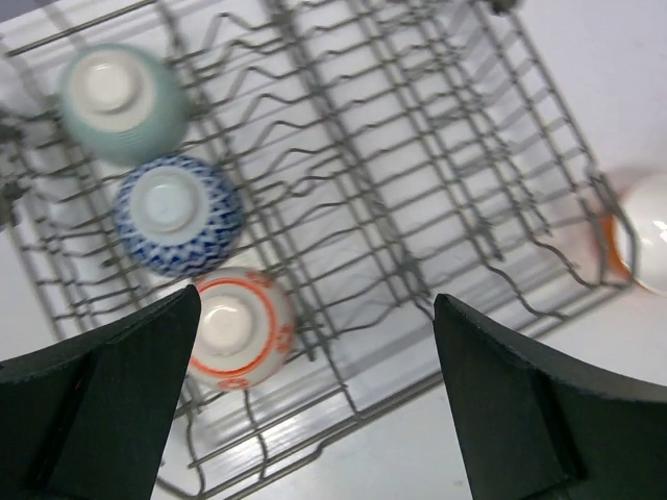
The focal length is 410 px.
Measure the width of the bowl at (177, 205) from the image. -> 10.8cm
